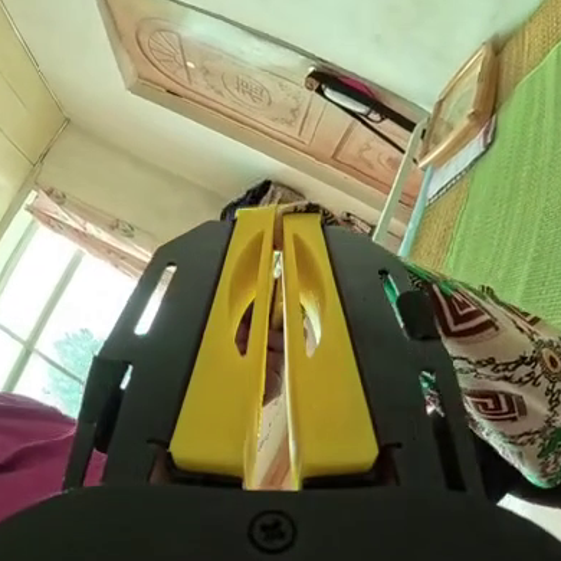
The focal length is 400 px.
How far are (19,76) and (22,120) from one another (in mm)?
448

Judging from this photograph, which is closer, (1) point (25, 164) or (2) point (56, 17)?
(2) point (56, 17)

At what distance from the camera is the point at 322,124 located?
7.209 feet

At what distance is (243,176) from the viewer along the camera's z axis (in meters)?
3.14

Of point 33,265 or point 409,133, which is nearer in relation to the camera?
point 409,133

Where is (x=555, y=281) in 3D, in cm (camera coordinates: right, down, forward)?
(45.4, 1.4, 57.9)

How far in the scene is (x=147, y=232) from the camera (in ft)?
11.88

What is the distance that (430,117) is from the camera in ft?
4.86

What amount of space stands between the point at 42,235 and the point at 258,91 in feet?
9.81

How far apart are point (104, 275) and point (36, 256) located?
832 millimetres

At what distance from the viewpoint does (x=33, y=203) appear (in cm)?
344.3

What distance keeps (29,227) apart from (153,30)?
2.79 meters

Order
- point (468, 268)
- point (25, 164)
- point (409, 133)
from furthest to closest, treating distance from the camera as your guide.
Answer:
point (25, 164), point (409, 133), point (468, 268)

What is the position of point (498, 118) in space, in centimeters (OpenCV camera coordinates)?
(65.6, -46.0, 103.2)

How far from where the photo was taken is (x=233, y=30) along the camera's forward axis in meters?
1.68

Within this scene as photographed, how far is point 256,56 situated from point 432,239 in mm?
1309

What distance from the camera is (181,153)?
10.637 feet

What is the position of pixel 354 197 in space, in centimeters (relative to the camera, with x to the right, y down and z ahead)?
(51.5, -56.3, 271.0)

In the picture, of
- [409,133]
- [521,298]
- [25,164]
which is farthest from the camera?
[25,164]

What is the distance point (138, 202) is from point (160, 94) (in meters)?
1.29

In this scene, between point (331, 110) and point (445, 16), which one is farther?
point (331, 110)

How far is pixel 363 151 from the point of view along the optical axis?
229.4 cm

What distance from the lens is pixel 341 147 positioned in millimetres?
2364
